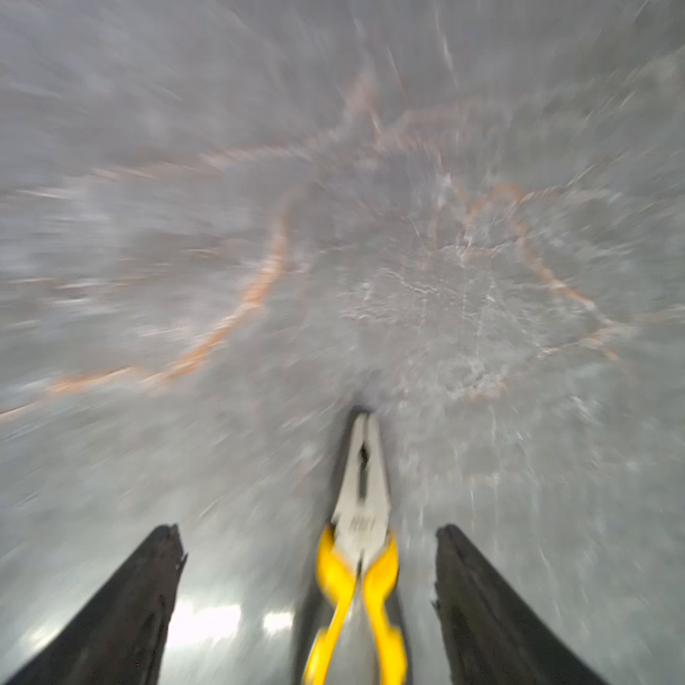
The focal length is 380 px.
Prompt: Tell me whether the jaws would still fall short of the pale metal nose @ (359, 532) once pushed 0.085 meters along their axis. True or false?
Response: false

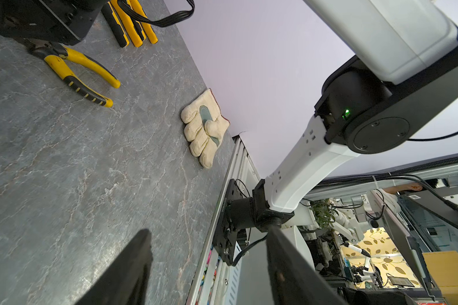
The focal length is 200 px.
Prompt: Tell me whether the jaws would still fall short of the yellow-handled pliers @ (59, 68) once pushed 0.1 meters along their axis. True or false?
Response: true

